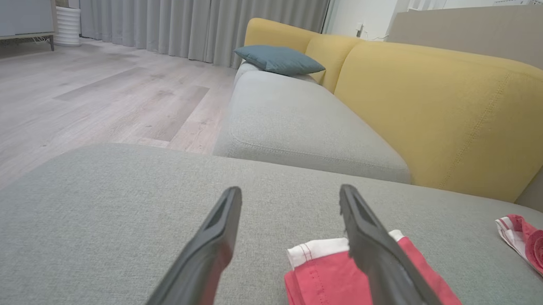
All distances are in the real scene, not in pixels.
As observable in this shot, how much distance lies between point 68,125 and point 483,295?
155.2cm

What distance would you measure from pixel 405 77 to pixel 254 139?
634mm

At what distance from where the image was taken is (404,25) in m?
1.539

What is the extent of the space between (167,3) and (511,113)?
147.13 inches

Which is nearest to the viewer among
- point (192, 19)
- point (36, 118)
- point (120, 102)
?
point (36, 118)

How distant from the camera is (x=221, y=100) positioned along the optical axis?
209.4cm

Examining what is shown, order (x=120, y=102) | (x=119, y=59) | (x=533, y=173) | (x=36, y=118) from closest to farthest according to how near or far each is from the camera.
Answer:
1. (x=533, y=173)
2. (x=36, y=118)
3. (x=120, y=102)
4. (x=119, y=59)

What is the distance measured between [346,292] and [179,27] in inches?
151.93

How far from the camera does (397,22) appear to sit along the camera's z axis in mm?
1636

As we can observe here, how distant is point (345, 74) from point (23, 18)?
249.4 centimetres

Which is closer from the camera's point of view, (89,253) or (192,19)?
(89,253)

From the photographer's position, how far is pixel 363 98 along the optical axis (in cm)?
120.5

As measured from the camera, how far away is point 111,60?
8.449 ft

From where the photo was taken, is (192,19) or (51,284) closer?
(51,284)

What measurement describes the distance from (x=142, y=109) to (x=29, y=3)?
1.539m

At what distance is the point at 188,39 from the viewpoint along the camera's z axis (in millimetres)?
3491

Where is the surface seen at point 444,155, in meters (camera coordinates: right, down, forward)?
(0.474, 0.007, 0.660)

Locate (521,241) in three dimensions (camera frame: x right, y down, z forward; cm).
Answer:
(38.1, 13.5, 33.8)

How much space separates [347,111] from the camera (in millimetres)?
1089

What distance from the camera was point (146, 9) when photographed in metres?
3.323

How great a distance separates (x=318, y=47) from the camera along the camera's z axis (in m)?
2.220

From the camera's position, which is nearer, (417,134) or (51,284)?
(51,284)

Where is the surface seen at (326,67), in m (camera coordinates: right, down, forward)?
(0.393, -0.604, 1.827)
